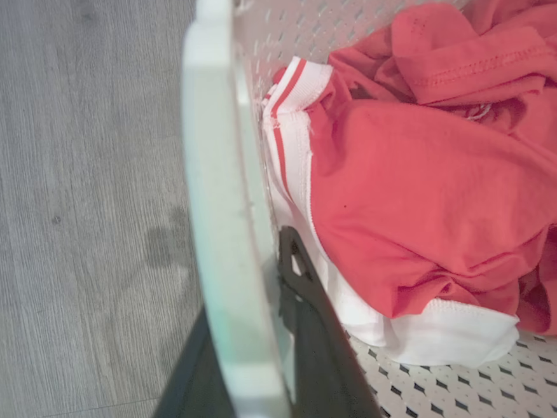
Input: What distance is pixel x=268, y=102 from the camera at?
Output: Around 156 millimeters.
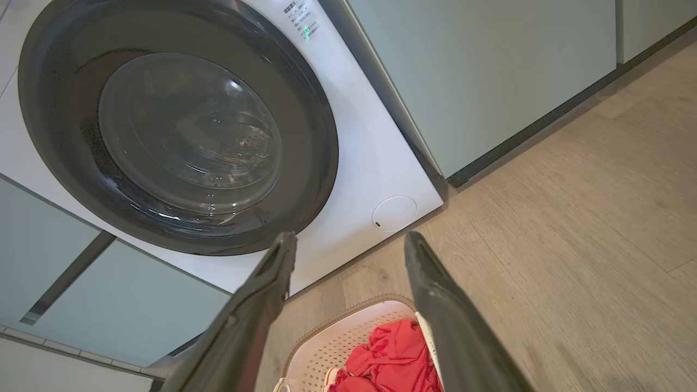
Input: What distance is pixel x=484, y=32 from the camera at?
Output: Around 463 millimeters.
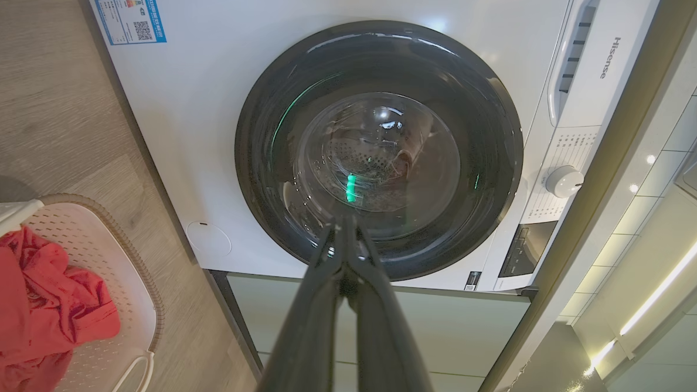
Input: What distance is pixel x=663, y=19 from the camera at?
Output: Around 327 millimeters.
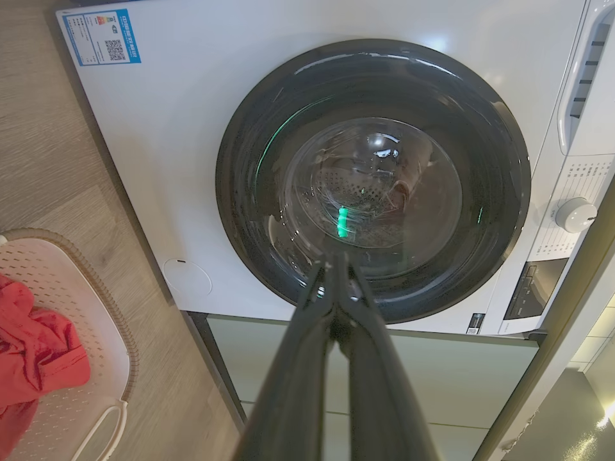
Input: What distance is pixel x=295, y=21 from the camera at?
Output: Around 383 millimeters.
